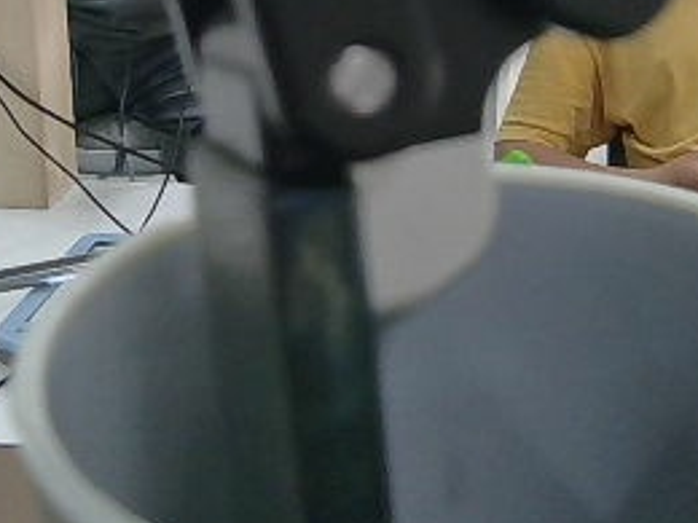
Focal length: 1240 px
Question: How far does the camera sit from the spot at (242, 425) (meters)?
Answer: 0.148 meters

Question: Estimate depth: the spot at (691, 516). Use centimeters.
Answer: 15.3 centimeters

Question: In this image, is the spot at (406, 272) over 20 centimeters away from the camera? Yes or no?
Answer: no

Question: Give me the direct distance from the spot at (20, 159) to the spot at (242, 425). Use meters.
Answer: 1.158 meters

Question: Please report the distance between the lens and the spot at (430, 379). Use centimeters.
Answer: 16.4 centimeters

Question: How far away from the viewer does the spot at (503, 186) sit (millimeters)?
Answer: 153 millimeters

